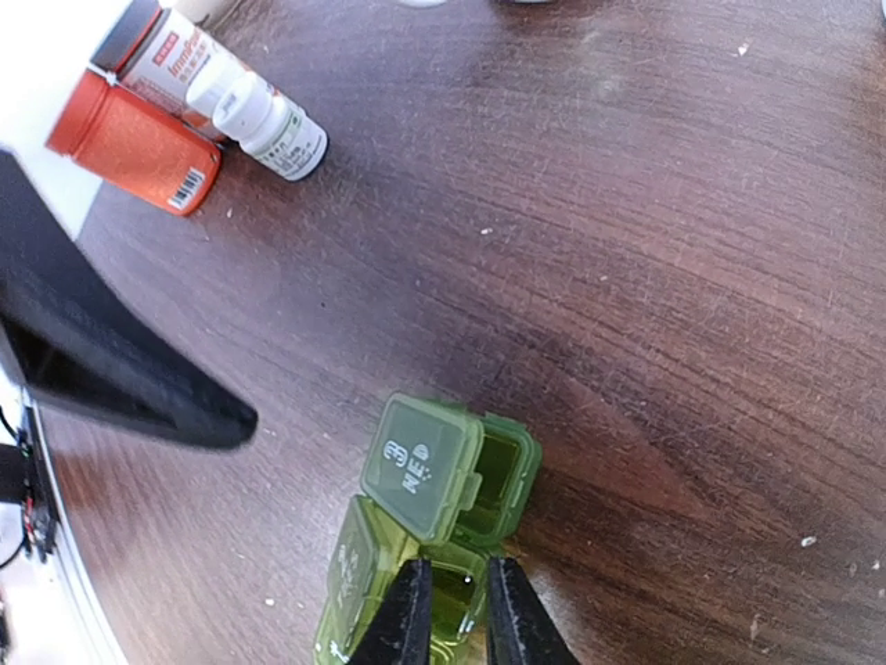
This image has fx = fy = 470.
- To measure how far the small white bottle located at (272, 128) is from the gripper, holding the tape's zero end at the gripper, which way would the tape run as seen from the camera, right or left?
- Left.
- Poking the small white bottle located at (272, 128) so it moves away from the image's vertical centre line: left or right side?
- Right.
